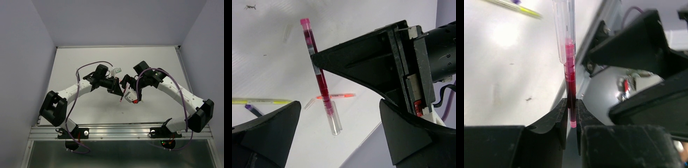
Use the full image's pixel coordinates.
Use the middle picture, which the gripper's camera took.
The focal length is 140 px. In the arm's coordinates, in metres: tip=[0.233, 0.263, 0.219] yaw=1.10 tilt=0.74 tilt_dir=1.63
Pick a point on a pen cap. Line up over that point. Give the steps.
Pen cap: at (332, 121)
Spot straight below the gripper: (328, 94)
Error right in the image ≈ -0.003 m
Error up in the image ≈ -0.033 m
Image right, in the arm's axes = (cos(yaw), sin(yaw)) = (cos(1.10), sin(1.10)) = (0.454, 0.891)
Image up, in the arm's axes = (-sin(yaw), cos(yaw)) = (-0.891, 0.454)
Move = error right · image right + error up · image up = -0.003 · (0.454, 0.891) + (-0.033) · (-0.891, 0.454) = (0.028, -0.018) m
Goal = tip + move = (0.233, 0.263) + (0.028, -0.018) = (0.261, 0.245) m
Distance to move = √(0.028² + (-0.018)²) = 0.033 m
Already lined up (within 0.02 m)? 0.033 ≥ 0.02, so no
